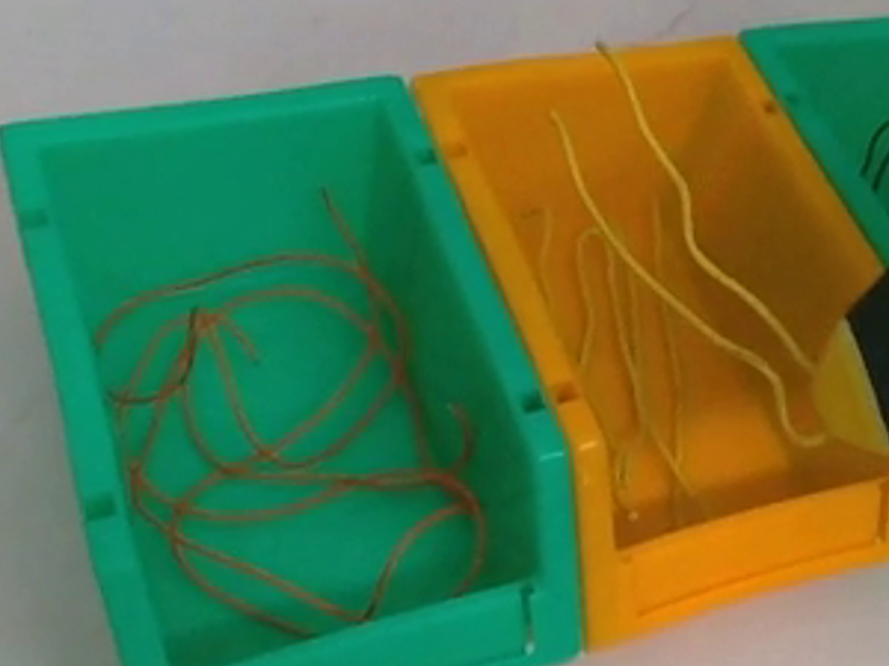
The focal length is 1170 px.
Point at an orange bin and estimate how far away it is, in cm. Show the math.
Pixel: (677, 427)
Edges: (612, 65), (775, 588)
Size in the image = √((775 − 612)² + (588 − 65)²) = 548 px
Real size ≈ 17.7 cm
Depth = focal length × real size / size in the image = 1170 × 17.7 / 548 = 37.8 cm
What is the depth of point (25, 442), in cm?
36.1
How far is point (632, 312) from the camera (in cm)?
42.5
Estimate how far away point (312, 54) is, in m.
0.464
